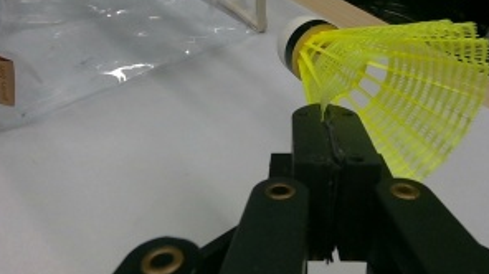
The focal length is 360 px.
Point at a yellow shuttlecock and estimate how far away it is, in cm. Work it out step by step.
Pixel: (405, 73)
Edges: (306, 96), (482, 101)
Apparent size = √((482 - 306)² + (101 - 96)²) = 176 px
Actual size ≈ 5.4 cm
Distance from the camera = focal length × actual size / apparent size = 360 × 5.4 / 176 = 11.0 cm
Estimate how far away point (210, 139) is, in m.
0.247
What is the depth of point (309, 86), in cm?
12.5
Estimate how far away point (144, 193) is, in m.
0.209
